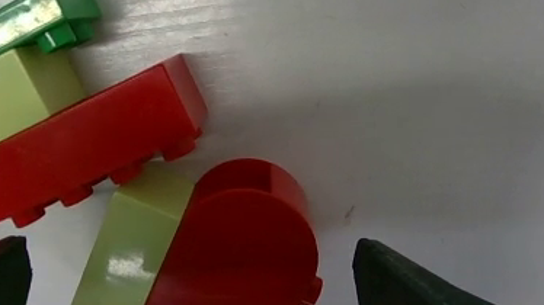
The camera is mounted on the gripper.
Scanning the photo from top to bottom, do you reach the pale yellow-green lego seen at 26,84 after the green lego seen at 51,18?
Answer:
yes
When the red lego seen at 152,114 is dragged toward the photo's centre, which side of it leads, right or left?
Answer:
right
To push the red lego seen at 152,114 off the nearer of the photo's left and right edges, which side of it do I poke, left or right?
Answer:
right
